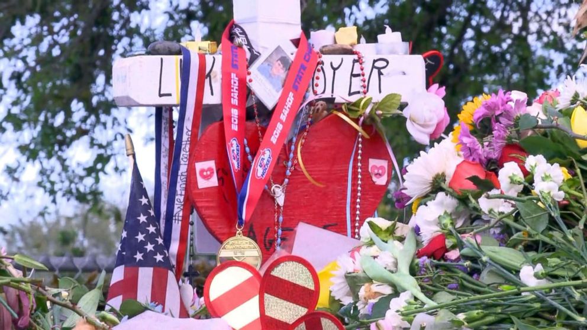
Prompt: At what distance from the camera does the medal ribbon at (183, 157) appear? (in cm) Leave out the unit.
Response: 195

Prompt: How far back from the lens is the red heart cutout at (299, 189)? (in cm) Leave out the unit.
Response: 197

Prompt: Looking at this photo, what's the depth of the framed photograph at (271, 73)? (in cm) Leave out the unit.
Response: 197

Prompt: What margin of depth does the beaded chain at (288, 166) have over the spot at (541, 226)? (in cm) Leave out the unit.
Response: 51

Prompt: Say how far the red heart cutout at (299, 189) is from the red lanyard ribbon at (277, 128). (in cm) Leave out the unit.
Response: 10

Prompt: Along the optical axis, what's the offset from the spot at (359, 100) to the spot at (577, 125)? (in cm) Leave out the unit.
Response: -42

